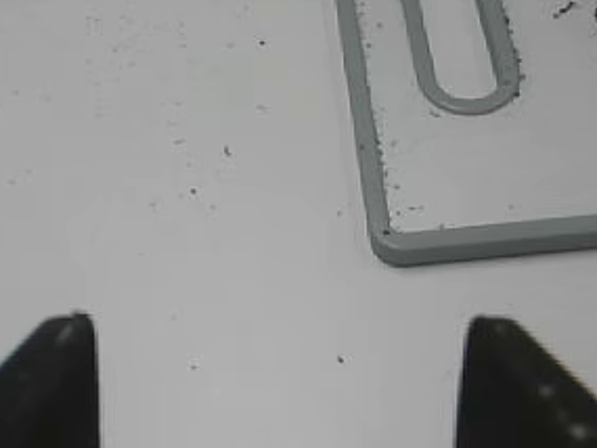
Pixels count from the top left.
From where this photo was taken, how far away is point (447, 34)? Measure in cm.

In camera coordinates, point (447, 34) has a depth of 42.3 centimeters.

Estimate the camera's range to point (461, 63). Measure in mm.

Point (461, 63) is at a depth of 414 millimeters.

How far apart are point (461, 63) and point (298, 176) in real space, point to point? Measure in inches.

In the real scene, point (461, 63) and point (298, 176) are separated by 3.3 inches, point to point.

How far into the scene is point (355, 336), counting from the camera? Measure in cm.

Measured from the camera, point (355, 336) is 36.1 centimeters away.

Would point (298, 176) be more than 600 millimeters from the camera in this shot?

no

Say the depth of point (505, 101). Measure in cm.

From where the picture was taken, point (505, 101) is about 39.8 centimeters away.

